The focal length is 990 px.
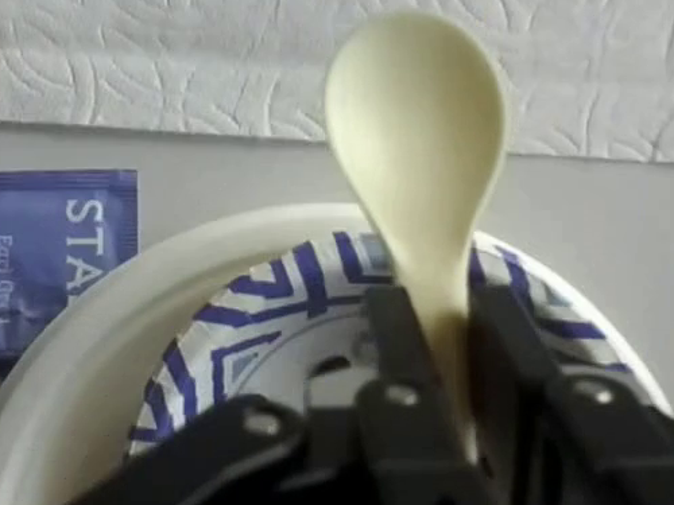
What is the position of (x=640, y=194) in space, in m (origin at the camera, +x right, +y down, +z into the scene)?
(0.095, -0.018, 0.318)

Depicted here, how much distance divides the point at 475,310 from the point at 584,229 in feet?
0.527

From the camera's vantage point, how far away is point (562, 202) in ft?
1.031

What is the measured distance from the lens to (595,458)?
113 millimetres

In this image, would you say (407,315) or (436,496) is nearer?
(436,496)

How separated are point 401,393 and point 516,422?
0.022 meters

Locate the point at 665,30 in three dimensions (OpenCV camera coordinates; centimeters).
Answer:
(10.3, -7.0, 31.8)

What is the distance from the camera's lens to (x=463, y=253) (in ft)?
0.585

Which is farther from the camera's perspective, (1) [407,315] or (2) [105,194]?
(2) [105,194]

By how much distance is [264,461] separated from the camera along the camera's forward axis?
11.4cm

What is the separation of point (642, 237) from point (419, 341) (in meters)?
0.190

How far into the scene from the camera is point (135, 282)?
27.9 cm

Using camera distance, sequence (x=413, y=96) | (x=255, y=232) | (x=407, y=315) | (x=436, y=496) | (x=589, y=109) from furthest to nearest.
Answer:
(x=589, y=109) → (x=255, y=232) → (x=413, y=96) → (x=407, y=315) → (x=436, y=496)

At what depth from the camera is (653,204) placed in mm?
318

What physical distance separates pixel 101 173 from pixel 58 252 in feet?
0.089

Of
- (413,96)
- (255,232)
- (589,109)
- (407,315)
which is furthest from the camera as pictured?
(589,109)

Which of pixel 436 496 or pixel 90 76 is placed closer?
pixel 436 496

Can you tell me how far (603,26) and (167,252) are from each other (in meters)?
0.153

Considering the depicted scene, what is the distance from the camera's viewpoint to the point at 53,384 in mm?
277

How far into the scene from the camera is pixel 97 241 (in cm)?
29.3

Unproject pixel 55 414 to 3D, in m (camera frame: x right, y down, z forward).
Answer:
(-0.081, 0.046, 0.279)

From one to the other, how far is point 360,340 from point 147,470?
0.195 m

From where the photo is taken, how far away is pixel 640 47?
0.317 meters
